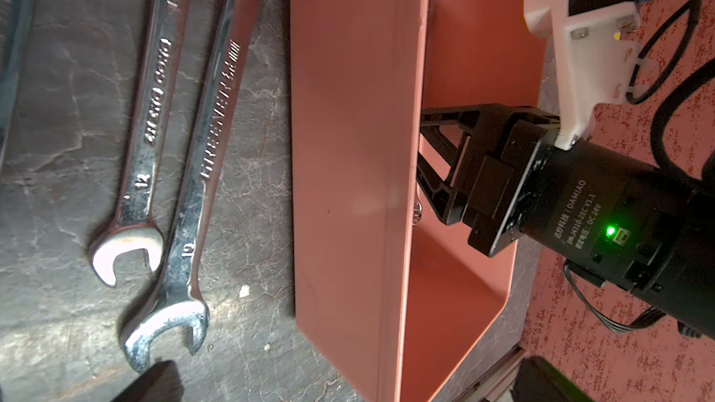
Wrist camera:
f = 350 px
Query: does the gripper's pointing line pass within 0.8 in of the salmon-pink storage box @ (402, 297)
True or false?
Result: False
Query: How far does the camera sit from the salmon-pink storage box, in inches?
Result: About 5.9 in
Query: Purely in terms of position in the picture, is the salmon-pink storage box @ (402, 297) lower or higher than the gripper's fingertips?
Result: Higher
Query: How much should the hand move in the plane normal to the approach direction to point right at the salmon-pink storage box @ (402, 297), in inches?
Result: 0.9 in right, 0.9 in down
